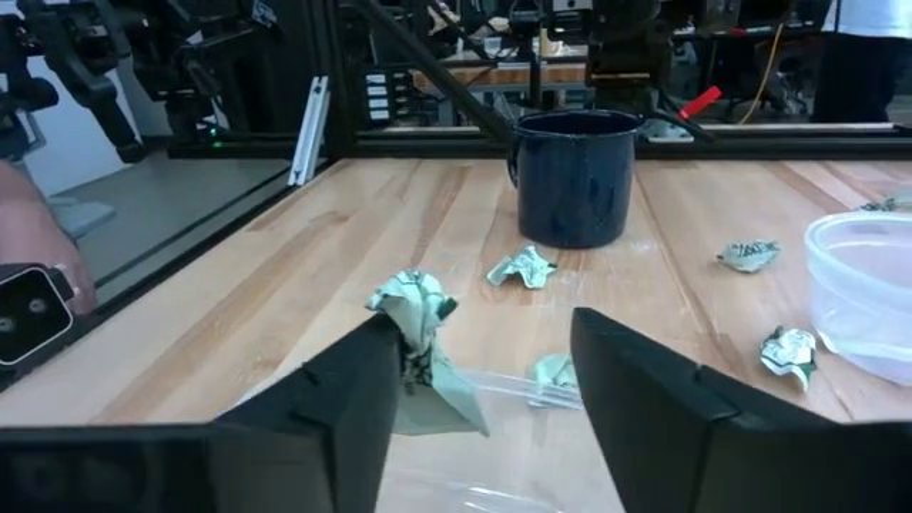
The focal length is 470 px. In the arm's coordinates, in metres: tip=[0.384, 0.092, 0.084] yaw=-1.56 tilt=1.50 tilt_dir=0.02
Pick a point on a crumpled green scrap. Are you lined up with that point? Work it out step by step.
Crumpled green scrap: at (413, 308)
Where the gripper would land, going straight down: below the image
Error right in the image ≈ -0.018 m
Error up in the image ≈ -0.004 m
Image right, in the arm's axes = (cos(yaw), sin(yaw)) = (cos(-1.56), sin(-1.56)) = (0.011, -1.000)
Image up, in the arm's axes = (-sin(yaw), cos(yaw)) = (1.000, 0.011)
Move = error right × image right + error up × image up = -0.018 × (0.011, -1.000) + (-0.004) × (1.000, 0.011) = (-0.004, 0.018) m
New position = tip + move = (0.384, 0.092) + (-0.004, 0.018) = (0.380, 0.110) m
Distance to move = √((-0.004)² + 0.018²) = 0.018 m
Lined up (within 0.02 m)? 0.018 < 0.02, so yes
